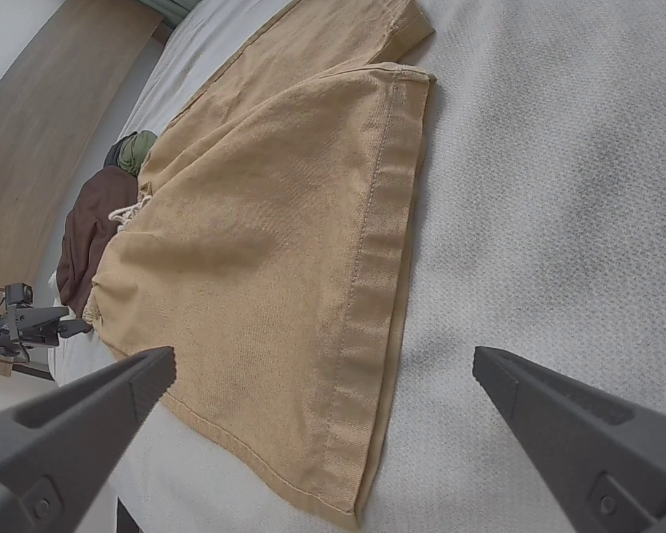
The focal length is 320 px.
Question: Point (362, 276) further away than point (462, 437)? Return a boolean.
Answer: True

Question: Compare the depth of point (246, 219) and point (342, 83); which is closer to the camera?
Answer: point (342, 83)

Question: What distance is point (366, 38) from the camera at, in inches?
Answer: 8.2

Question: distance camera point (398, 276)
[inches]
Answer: 5.8

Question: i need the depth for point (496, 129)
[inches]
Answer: 5.2

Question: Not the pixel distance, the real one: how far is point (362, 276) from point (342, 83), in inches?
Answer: 4.5

